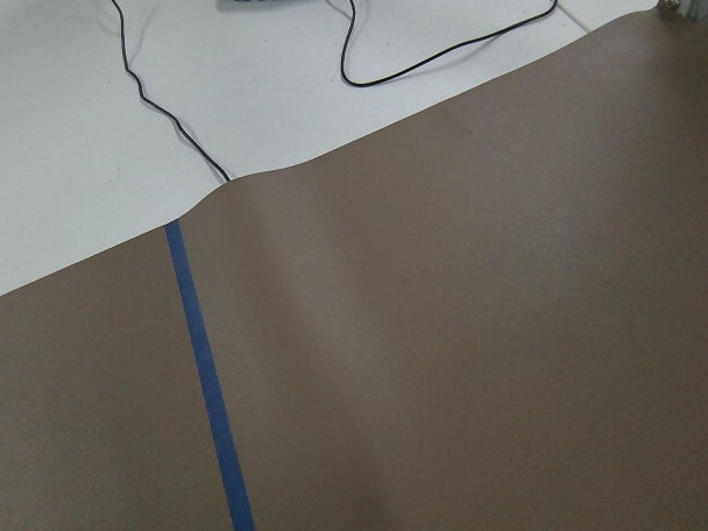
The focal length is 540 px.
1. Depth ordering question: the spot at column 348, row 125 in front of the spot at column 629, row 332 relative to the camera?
Nope
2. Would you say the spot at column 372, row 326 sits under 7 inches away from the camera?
Nope
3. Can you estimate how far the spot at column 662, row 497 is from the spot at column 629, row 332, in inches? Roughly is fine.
The Euclidean distance from the spot at column 629, row 332 to the spot at column 662, row 497 measures 3 inches.
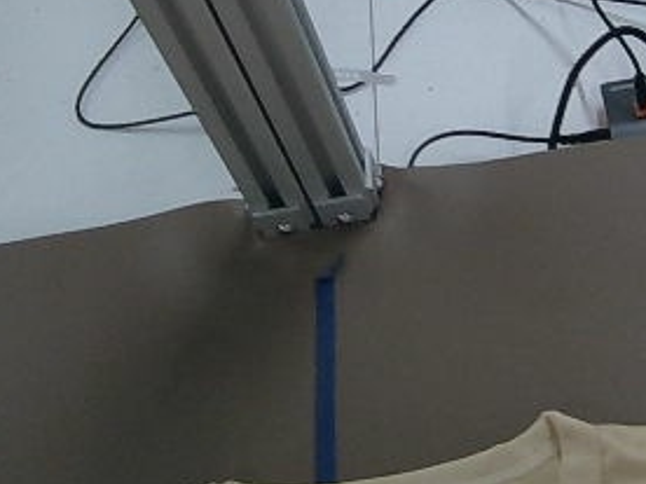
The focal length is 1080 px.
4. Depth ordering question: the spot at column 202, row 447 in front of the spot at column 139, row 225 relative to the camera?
Yep
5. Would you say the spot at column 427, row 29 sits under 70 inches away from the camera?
Yep
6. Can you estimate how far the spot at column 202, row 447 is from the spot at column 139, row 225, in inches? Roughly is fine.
The Euclidean distance from the spot at column 139, row 225 to the spot at column 202, row 447 measures 6 inches.
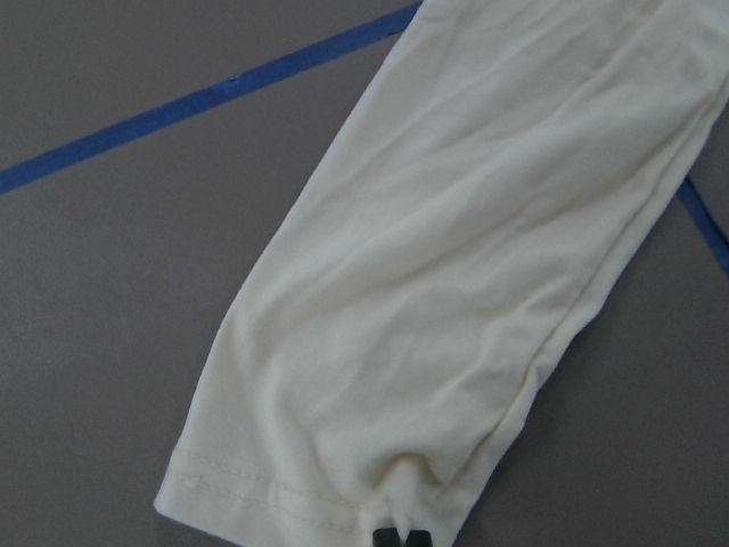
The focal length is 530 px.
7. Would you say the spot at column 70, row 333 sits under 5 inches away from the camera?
Nope
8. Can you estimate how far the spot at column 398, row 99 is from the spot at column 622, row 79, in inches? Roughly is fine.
The Euclidean distance from the spot at column 622, row 79 to the spot at column 398, row 99 measures 3 inches.
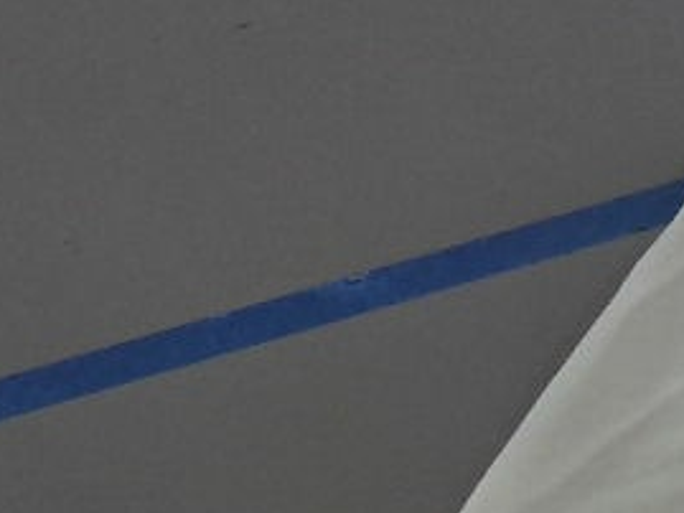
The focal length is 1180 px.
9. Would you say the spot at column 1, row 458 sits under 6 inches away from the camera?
Nope
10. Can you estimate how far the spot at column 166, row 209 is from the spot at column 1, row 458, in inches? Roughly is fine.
The Euclidean distance from the spot at column 1, row 458 to the spot at column 166, row 209 measures 3 inches.
